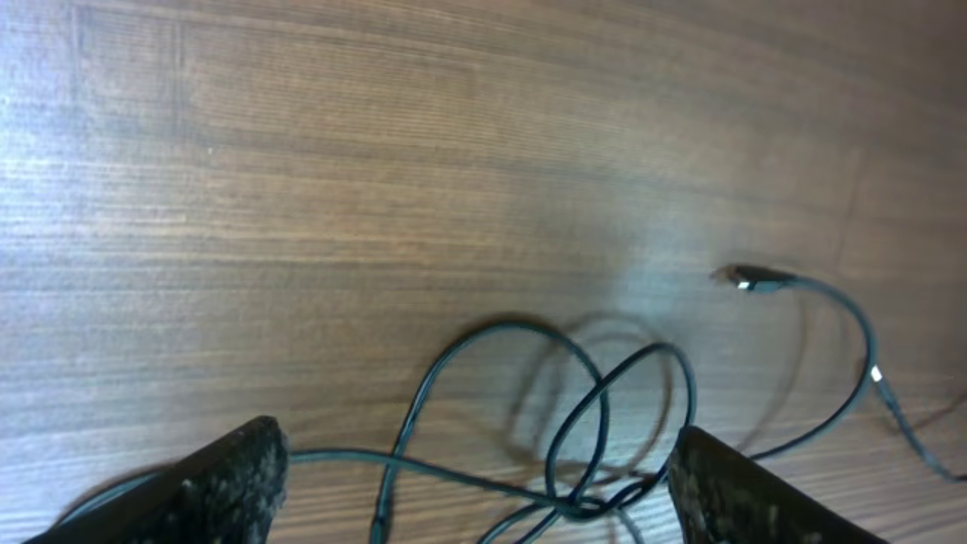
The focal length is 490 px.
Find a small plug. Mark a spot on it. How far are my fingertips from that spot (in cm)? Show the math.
Where the fingertips would meet: at (479, 446), depth: about 9.5 cm
Small plug: at (753, 278), depth: about 33.5 cm
Ahead = object depth - fingertip depth = 33.5 - 9.5 = 24.0 cm
Right of the fingertips: about 18.6 cm
Down from the fingertips: about -3.0 cm
Straight-line distance = sqrt(ahead^2 + right^2 + down^2) = sqrt(24.0^2 + 18.6^2 + (-3.0)^2) = 30.5 cm
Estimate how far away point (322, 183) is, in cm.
23.9
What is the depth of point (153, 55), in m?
0.207
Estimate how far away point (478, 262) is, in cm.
27.4
